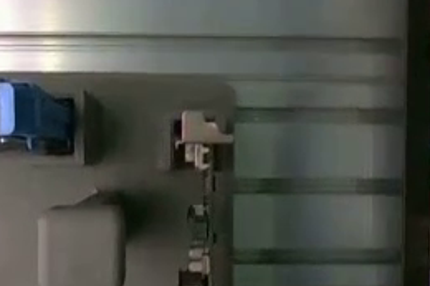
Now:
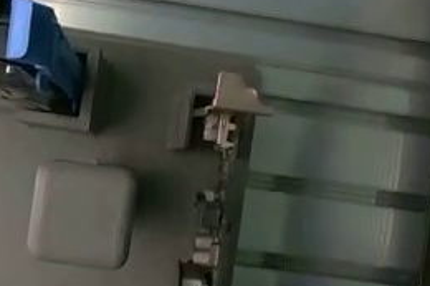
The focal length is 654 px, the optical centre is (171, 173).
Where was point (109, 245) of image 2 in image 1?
[106, 273]
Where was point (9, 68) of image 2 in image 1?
[2, 139]
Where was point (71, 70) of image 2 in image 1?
[60, 119]
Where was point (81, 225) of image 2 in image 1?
[81, 261]
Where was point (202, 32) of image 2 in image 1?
[176, 59]
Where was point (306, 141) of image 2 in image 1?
[284, 144]
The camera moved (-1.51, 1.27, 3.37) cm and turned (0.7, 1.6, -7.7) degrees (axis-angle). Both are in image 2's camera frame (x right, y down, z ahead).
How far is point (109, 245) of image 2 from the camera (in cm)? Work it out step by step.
Same point in image 1: (106, 273)
Lens distortion: small
Without the rotation = (106, 273) rotated by (-0.7, -1.6, 7.7) degrees = (74, 271)
Parallax in x = 74 - 109 = -35 px
Pixels from centre = 74 - 171 = -97 px
Depth = (focal length × move right - pixels from centre × move ahead) / parallax = (654 × (-1.51) - (-97) × 3.37) / (-35) = (-987.54 - (-326.89)) / (-35) = -660.65 / (-35) = 18.9 cm
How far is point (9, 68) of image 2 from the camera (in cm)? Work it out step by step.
Same point in image 1: (2, 139)
Lens distortion: small
Without the rotation = (2, 139) rotated by (-0.7, -1.6, 7.7) degrees = (-12, 123)
Parallax in y = 123 - 68 = 55 px
Pixels from centre = 123 - 173 = -50 px
Depth = (focal length × move down - pixels from centre × move ahead) / parallax = (654 × 1.27 - (-50) × 3.37) / 55 = (830.58 - (-168.5)) / 55 = 999.08 / 55 = 18.2 cm
